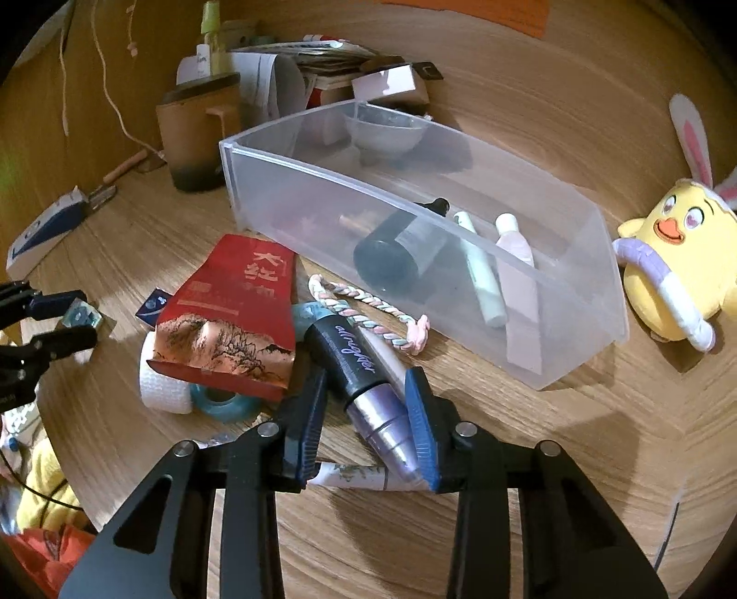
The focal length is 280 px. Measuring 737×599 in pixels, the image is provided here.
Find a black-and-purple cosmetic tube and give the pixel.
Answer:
(364, 376)

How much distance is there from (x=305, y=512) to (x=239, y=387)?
0.067 metres

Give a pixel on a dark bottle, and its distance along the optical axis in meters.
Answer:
(396, 251), 0.142 meters

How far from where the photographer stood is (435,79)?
0.263 metres

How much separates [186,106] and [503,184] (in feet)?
0.957

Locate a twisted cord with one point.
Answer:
[369, 300]

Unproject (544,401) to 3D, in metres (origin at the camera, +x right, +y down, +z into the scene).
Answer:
(0.114, 0.060, 0.146)

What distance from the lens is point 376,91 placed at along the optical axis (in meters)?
0.247

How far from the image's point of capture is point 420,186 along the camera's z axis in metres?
0.268

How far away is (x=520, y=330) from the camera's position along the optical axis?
12.9 centimetres

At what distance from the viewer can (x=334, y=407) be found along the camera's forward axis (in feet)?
0.447

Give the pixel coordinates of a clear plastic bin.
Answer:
[544, 295]

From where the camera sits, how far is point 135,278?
17.1 centimetres

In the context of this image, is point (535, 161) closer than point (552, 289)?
No

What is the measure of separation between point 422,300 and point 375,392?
65 mm

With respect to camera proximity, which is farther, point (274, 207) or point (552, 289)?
point (274, 207)

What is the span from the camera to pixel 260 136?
0.549ft

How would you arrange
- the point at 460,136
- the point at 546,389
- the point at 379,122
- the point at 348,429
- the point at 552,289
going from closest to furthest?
the point at 552,289
the point at 348,429
the point at 546,389
the point at 460,136
the point at 379,122

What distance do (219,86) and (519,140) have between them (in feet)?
1.088

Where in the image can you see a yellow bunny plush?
(677, 263)

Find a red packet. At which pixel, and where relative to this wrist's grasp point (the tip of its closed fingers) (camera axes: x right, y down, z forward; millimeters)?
[240,314], offset (-51, -33, -20)

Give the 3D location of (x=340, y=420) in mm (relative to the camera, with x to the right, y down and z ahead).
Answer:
(-11, 56, 132)

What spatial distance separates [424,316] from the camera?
0.529 ft
